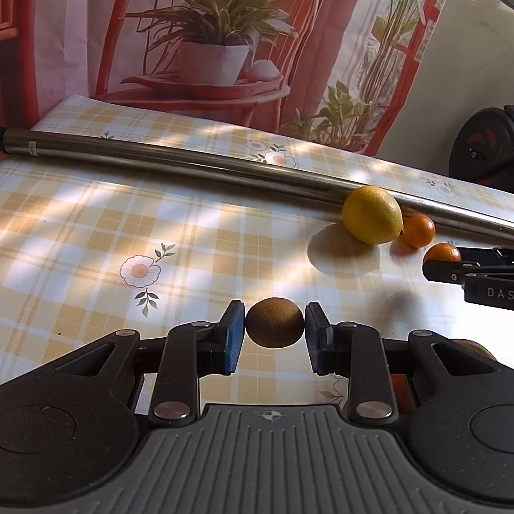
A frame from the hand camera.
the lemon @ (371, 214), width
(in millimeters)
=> My estimate is 58 millimeters.
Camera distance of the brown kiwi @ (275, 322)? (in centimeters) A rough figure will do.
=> It's roughly 14 centimeters from the lens.
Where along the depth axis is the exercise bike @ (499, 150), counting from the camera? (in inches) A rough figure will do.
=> It's about 44 inches away.
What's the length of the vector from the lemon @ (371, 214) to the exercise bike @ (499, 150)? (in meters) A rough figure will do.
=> Estimated: 1.17 meters.
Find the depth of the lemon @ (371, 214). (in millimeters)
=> I'd say 311 millimeters.
